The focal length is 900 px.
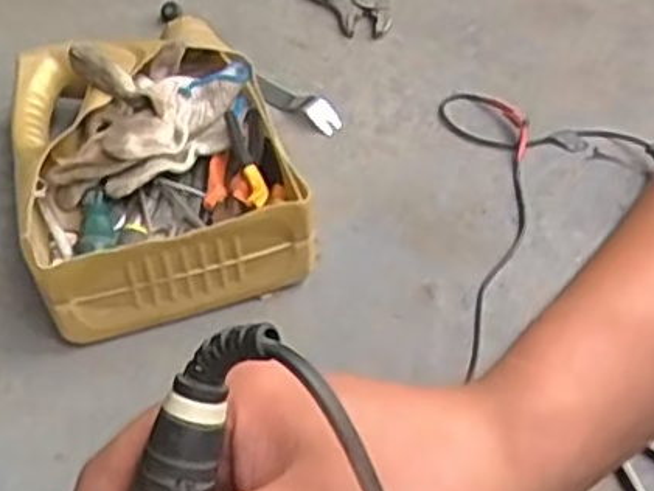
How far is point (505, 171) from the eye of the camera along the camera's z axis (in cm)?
81.0

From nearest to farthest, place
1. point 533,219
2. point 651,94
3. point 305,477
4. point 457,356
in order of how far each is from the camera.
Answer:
point 305,477, point 457,356, point 533,219, point 651,94

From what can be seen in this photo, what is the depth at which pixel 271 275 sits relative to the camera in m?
0.698

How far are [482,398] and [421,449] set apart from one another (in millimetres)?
26

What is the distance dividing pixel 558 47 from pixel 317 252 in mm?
381

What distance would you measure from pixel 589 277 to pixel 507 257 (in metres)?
0.476

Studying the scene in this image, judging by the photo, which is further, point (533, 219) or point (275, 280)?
point (533, 219)

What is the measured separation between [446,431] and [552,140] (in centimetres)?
64.1

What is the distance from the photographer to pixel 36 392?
26.07 inches

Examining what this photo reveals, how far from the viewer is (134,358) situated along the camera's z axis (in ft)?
2.239

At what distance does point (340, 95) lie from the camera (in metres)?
0.877

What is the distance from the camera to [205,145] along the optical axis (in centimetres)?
76.8

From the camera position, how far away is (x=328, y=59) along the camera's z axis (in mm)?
910

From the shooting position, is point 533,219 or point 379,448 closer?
point 379,448

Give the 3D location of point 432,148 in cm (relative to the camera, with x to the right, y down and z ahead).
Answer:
(9.8, -9.0, 82.8)

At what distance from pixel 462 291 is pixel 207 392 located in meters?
0.525

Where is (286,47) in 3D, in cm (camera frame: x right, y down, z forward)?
(-4.1, -20.3, 91.9)

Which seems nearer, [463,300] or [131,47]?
[463,300]

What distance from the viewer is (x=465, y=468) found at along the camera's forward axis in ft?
0.752

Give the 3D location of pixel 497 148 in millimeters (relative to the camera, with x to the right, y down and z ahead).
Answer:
(159, -90, 827)

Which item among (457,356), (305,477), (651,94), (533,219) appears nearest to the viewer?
(305,477)

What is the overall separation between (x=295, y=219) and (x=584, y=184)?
29.7cm

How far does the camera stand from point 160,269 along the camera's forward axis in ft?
2.147
